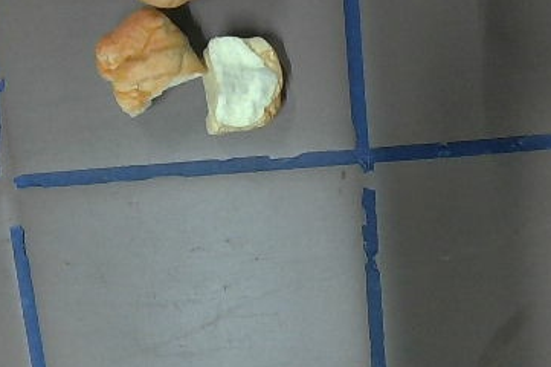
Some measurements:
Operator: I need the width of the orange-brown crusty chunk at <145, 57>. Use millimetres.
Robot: 52 millimetres
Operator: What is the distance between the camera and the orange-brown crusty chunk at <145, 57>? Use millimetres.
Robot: 417 millimetres
